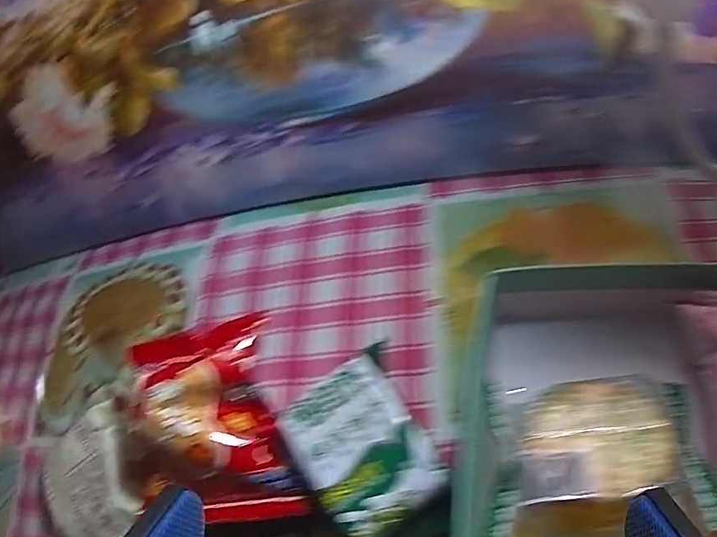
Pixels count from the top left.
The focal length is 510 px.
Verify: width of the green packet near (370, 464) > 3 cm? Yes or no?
Yes.
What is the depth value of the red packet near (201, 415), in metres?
0.181 m.
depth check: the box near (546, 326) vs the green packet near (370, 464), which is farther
The box.
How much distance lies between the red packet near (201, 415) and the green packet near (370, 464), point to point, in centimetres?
6.9 cm.
